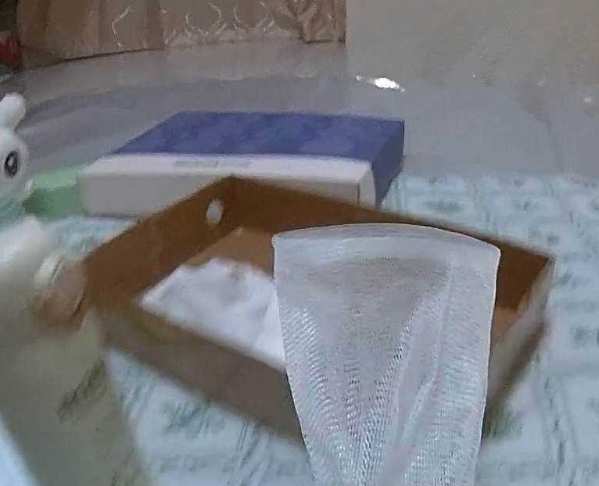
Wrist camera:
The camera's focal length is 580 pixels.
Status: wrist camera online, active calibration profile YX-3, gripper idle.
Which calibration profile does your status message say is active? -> YX-3
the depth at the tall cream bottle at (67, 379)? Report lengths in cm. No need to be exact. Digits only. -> 25
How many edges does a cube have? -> 12 edges
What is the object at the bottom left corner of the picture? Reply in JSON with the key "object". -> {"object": "pale cream bottle"}
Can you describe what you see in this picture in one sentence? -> A white mesh pouch is in front of an open brown cardboard tray holding something white, on a patterned table covering with a blue and white box behind and a pale bottle at the left.
